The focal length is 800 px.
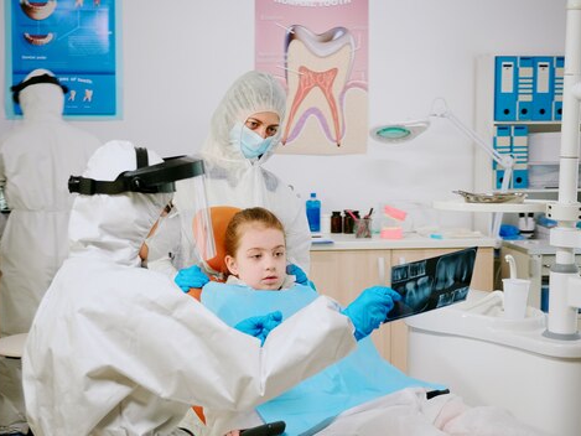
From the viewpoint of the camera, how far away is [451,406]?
1.92 meters

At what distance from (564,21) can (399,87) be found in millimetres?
1041

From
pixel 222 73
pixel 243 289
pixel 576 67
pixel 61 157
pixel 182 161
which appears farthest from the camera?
pixel 222 73

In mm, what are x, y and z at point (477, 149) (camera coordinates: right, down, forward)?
(1052, -387, 4547)

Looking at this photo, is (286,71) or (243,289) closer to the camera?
(243,289)

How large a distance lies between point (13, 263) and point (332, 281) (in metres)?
1.57

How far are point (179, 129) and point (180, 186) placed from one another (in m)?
2.18

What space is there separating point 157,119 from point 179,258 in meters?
1.91

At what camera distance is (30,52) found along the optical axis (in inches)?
167

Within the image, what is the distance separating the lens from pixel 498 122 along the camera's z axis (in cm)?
437

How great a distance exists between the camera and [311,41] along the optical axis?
4462mm

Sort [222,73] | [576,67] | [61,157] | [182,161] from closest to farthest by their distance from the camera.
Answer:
[182,161], [576,67], [61,157], [222,73]

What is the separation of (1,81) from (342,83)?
1862mm

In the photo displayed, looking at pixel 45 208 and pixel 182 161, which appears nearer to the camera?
pixel 182 161

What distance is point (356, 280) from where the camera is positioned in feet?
13.5

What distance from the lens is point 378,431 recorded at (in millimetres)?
1819

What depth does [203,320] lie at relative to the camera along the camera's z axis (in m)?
1.48

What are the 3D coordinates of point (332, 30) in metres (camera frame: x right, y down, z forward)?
(0.23, -1.05, 4.48)

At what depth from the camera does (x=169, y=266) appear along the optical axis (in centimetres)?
272

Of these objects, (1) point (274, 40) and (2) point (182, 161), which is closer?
(2) point (182, 161)

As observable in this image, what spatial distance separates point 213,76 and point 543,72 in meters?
1.77

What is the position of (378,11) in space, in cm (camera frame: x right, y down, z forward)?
(49, -116, 452)

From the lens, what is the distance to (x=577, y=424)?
218 cm
